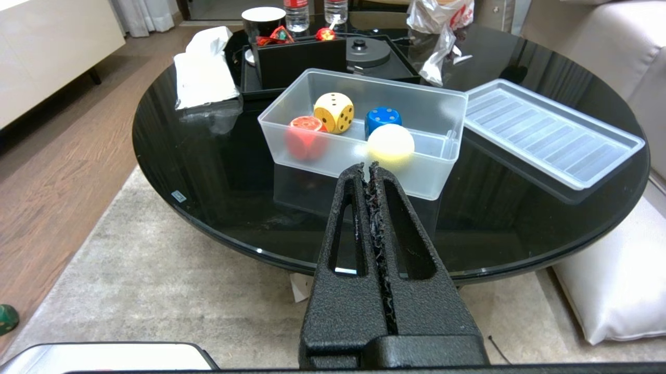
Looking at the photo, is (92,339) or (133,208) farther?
(133,208)

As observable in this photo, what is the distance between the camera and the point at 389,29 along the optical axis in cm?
89.7

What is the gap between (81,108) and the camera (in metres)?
1.471

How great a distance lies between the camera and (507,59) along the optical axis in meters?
0.750

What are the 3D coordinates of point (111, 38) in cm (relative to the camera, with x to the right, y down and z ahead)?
(-105.0, -70.2, 161.0)

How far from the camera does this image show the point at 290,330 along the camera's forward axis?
0.721 meters

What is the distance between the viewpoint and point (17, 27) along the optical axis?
1.165 meters

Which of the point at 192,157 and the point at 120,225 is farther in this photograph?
the point at 120,225

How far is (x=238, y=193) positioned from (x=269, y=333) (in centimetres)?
41.0

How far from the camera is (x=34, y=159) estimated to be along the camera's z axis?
3.910ft

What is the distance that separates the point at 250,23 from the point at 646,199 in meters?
1.010

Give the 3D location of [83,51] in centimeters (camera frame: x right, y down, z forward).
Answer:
(-106.1, -57.0, 144.3)

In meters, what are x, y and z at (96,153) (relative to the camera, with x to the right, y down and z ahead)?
(-0.848, -0.113, 1.216)

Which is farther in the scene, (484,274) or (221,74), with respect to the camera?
(221,74)

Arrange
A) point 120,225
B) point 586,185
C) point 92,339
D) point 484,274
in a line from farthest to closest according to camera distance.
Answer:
point 120,225
point 92,339
point 586,185
point 484,274

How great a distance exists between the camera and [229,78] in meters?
0.625

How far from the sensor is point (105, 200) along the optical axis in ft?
3.401

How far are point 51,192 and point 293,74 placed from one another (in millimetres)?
962

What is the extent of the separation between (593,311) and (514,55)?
1.865ft

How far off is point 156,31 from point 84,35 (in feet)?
2.739

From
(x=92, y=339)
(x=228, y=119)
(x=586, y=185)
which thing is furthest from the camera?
(x=92, y=339)

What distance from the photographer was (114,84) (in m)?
1.636

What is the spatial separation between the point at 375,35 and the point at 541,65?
39.1 cm
